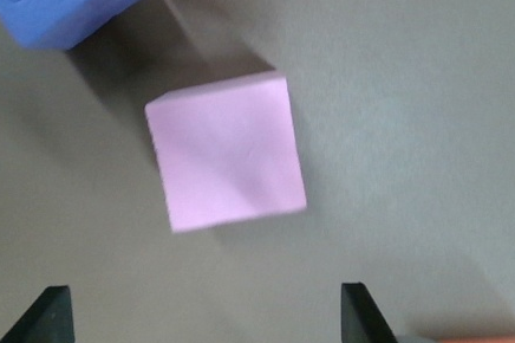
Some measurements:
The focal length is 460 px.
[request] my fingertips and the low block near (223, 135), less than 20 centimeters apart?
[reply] yes
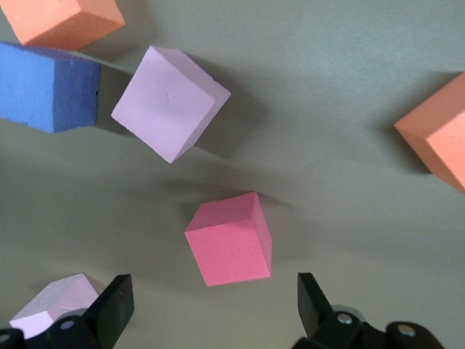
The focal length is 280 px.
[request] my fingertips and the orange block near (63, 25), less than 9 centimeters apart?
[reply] no
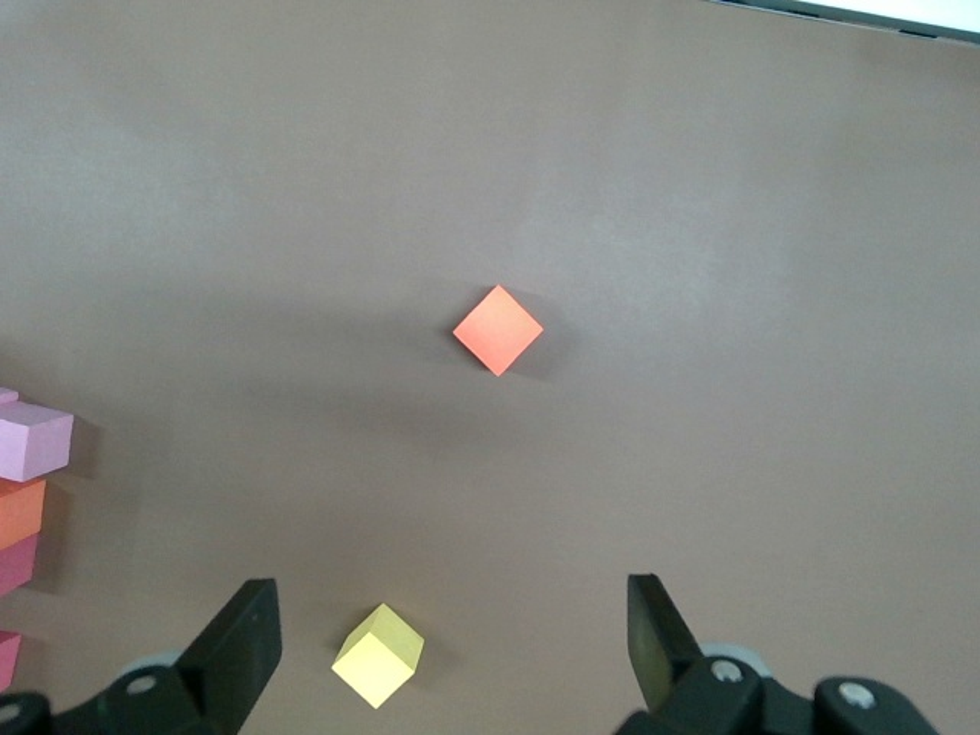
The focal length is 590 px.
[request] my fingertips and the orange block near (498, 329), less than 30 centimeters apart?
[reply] no
